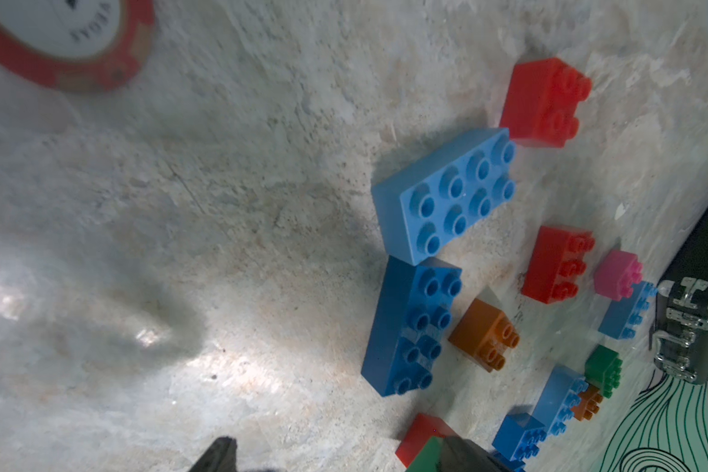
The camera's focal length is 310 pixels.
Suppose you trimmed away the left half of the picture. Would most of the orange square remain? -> yes
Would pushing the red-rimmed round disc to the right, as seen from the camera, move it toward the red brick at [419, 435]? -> yes
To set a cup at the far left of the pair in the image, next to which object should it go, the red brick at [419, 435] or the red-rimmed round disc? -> the red-rimmed round disc
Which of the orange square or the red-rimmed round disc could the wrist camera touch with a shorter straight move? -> the red-rimmed round disc
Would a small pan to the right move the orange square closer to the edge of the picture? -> no
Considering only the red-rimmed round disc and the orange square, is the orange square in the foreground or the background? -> the background
